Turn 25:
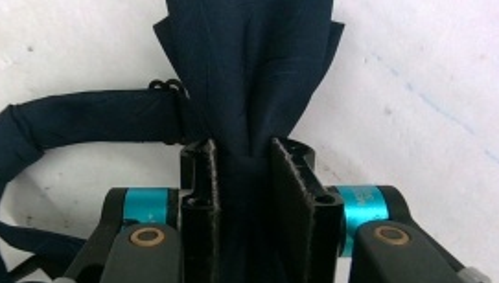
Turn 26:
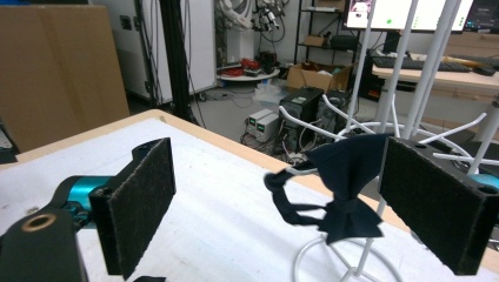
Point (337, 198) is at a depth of 0.181 m.
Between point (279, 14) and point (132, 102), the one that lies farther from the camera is point (279, 14).
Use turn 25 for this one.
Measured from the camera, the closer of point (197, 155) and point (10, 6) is point (197, 155).
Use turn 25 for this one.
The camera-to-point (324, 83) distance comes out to 0.139 m.
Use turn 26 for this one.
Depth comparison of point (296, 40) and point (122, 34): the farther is point (296, 40).
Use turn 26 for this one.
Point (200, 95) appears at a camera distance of 2.691 m.
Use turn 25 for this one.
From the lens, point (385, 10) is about 0.142 m away.
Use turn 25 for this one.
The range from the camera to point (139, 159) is 0.132 m.
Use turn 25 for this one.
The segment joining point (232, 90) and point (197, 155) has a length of 0.021 m.
